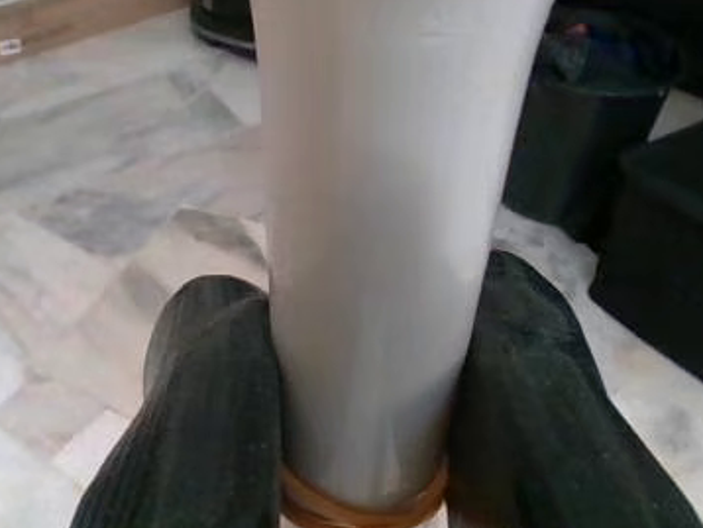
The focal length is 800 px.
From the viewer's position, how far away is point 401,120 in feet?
0.205

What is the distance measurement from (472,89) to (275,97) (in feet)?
0.052

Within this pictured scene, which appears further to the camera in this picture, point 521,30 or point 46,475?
point 46,475

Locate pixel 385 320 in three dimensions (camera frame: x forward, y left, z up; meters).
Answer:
(0.073, -0.003, -0.005)

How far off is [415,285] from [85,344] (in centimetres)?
112.2

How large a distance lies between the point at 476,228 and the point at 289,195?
0.055ft

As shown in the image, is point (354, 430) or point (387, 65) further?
point (354, 430)

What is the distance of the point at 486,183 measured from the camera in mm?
70

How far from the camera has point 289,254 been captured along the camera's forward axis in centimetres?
7.4

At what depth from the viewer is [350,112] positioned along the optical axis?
0.206ft

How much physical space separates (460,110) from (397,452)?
0.126ft

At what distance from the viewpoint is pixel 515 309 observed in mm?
88

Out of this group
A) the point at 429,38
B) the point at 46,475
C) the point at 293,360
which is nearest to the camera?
the point at 429,38

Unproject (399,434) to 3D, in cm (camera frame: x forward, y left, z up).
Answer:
(8.3, -0.5, -1.8)

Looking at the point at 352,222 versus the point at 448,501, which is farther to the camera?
the point at 448,501

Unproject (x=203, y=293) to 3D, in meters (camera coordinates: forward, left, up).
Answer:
(0.112, 0.021, -0.004)

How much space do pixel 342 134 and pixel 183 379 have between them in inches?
1.14

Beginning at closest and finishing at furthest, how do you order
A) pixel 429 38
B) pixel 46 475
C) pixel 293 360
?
pixel 429 38, pixel 293 360, pixel 46 475

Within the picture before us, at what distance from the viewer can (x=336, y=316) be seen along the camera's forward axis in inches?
2.92

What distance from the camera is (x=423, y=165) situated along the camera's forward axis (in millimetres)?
65

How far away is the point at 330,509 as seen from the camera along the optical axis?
0.088 meters

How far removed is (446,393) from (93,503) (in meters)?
0.036

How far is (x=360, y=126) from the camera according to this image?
6.3 cm
